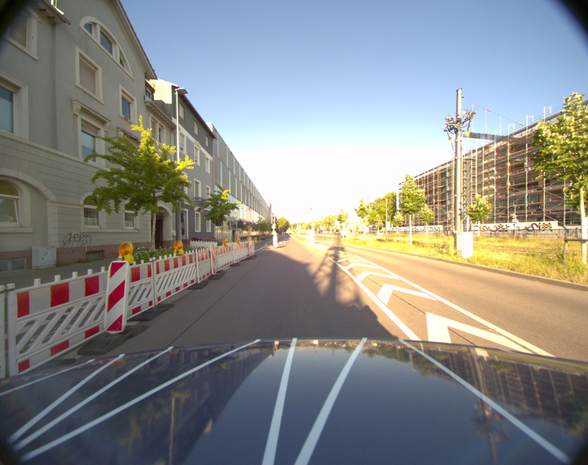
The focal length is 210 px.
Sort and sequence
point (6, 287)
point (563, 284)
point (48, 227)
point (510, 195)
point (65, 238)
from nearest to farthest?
point (563, 284) → point (6, 287) → point (48, 227) → point (65, 238) → point (510, 195)

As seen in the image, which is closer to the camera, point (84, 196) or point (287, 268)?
point (287, 268)

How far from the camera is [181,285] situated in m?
5.37

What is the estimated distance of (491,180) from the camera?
44.4 meters

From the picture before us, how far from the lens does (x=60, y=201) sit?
31.0 feet

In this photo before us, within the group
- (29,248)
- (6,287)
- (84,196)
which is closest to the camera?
(6,287)

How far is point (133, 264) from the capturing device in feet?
29.1

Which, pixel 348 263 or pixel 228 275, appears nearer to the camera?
pixel 228 275

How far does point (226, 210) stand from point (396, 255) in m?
15.8

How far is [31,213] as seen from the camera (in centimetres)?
846

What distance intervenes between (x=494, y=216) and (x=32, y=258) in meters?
66.2

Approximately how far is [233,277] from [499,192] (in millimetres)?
61772

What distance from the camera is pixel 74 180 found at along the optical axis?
10.1 m

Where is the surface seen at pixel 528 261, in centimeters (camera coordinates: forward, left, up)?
(874, -986, -115)

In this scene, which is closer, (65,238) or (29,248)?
(29,248)

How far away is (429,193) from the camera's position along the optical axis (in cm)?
6646

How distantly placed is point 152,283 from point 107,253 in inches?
430

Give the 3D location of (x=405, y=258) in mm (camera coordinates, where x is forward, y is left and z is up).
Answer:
(11761, -6261, -1358)

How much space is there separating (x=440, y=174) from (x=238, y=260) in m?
76.7

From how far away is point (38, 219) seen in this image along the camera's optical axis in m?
8.71

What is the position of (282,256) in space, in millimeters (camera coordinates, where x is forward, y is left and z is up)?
(14799, 901, -1550)

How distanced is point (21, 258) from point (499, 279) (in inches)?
679

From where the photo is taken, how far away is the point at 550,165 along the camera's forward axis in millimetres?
7587
